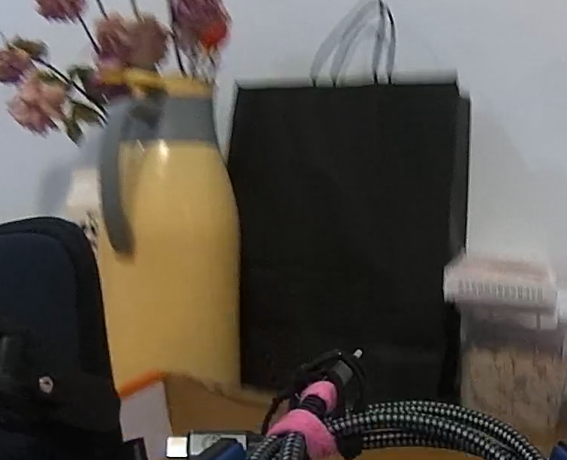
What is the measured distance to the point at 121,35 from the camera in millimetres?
524

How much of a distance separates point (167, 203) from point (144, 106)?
85 millimetres

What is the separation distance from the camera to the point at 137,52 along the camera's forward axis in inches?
21.17

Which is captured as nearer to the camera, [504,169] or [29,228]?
[29,228]

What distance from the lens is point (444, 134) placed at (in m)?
0.484

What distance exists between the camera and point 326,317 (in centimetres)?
54.7

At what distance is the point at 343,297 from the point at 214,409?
19.2 cm

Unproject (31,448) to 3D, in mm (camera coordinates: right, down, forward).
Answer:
(-96, 74, 178)

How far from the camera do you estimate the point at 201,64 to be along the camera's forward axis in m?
0.488

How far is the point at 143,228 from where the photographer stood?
46.2 cm

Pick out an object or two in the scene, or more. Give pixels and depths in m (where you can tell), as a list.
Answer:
- pink strap (309, 425)
- pouch (37, 299): 0.184 m

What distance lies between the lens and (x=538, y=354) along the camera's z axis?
0.446m

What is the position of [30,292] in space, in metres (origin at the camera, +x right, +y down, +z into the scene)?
(-0.091, 0.019, 0.184)

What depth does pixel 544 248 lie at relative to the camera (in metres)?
0.557

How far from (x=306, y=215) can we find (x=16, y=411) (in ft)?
1.465

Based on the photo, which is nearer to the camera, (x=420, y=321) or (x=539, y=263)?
(x=420, y=321)

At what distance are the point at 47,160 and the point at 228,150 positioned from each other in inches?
17.21

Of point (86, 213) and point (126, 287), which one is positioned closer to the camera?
point (126, 287)
